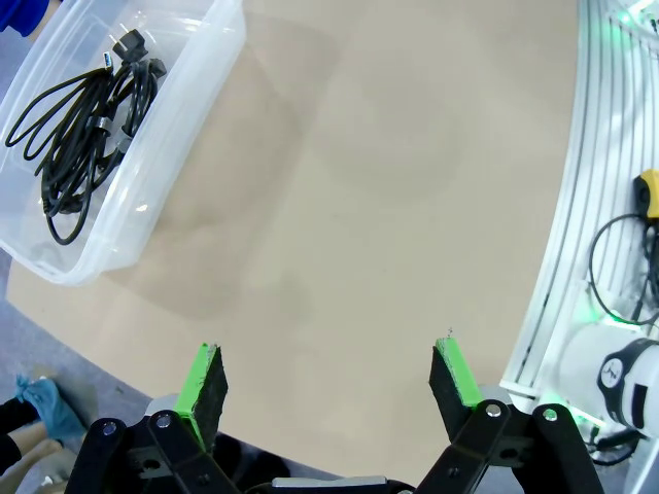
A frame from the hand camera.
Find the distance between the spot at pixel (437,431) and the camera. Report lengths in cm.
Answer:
It's roughly 34.0 cm from the lens.
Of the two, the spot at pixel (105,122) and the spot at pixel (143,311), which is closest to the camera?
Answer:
That would be the spot at pixel (105,122).
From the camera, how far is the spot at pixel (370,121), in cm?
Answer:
Around 35.6 cm.
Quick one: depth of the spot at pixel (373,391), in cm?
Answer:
About 34.3 cm from the camera.
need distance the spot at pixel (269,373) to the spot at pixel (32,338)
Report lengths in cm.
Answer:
Around 158.7 cm.
